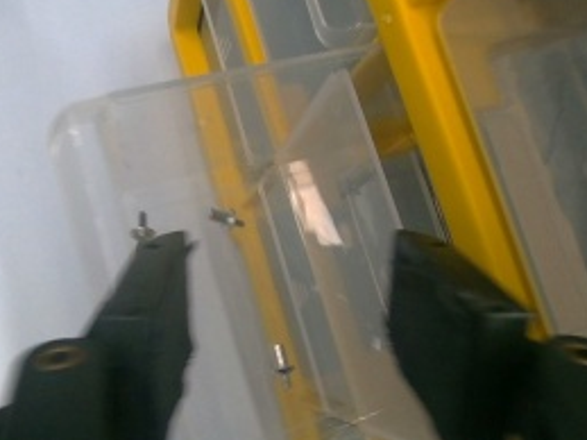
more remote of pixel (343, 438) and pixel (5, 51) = pixel (5, 51)
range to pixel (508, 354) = 7.4 cm
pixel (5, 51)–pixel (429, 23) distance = 28.6 cm
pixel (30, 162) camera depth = 29.1 cm
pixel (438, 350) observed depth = 8.3 cm
